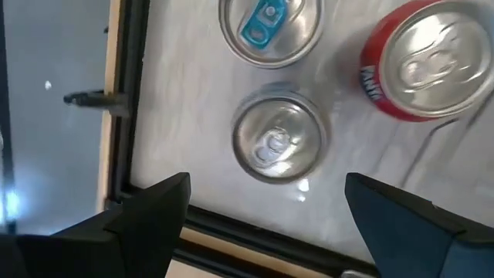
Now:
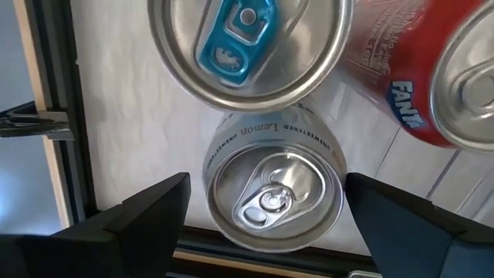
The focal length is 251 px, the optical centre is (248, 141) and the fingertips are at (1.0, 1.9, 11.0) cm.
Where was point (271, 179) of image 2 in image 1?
[277, 126]
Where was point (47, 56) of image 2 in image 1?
[124, 48]
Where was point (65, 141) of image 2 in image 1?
[121, 118]
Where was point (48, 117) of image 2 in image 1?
[112, 97]
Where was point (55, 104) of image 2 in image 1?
[121, 87]
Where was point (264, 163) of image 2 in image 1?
[272, 114]
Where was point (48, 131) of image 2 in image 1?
[110, 106]
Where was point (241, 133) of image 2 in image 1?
[260, 93]
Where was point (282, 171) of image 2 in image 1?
[284, 121]
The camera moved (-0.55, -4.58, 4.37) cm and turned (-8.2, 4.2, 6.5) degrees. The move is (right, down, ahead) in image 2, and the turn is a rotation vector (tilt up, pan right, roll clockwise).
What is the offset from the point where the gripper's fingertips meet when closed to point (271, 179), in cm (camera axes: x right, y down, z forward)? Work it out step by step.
Match in image 1: (277, 126)
Lens distortion: small
Without the rotation = (277, 126) rotated by (8.2, -4.2, -6.5) degrees = (255, 87)
Parallax in y = 87 - 179 = -92 px
Pixels from centre = 87 - 141 = -54 px
Depth = (focal length × move down - pixels from centre × move ahead) / parallax = (251 × (-4.58) - (-54) × 4.37) / (-92) = (-1149.58 - (-235.98)) / (-92) = -913.6 / (-92) = 9.9 cm
Right of the camera = (x - centre x) × depth / focal length = (271 - 248) × 9.9 / 251 = 0.9 cm
Down from the camera = (y - centre y) × depth / focal length = (179 - 141) × 9.9 / 251 = 1.5 cm
Offset = (right, down, depth) - fingertips = (0.9, 1.5, 9.9) - (1.0, 1.9, 11.0) = (-0.1, -0.4, -1.1) cm
Between the fingers? yes
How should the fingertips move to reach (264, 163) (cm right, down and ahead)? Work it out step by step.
Match in image 1: (272, 114)
Lens distortion: small
Without the rotation = (272, 114) rotated by (8.2, -4.2, -6.5) degrees = (249, 75)
Parallax in y = 75 - 163 = -88 px
Pixels from centre = 75 - 141 = -66 px
Depth = (focal length × move down - pixels from centre × move ahead) / parallax = (251 × (-4.58) - (-66) × 4.37) / (-88) = (-1149.58 - (-288.42)) / (-88) = -861.16 / (-88) = 9.8 cm
Right of the camera = (x - centre x) × depth / focal length = (264 - 248) × 9.8 / 251 = 0.6 cm
Down from the camera = (y - centre y) × depth / focal length = (163 - 141) × 9.8 / 251 = 0.9 cm
Offset = (right, down, depth) - fingertips = (0.6, 0.9, 9.8) - (1.0, 1.9, 11.0) = (-0.4, -1.0, -1.2) cm
Between the fingers? maybe
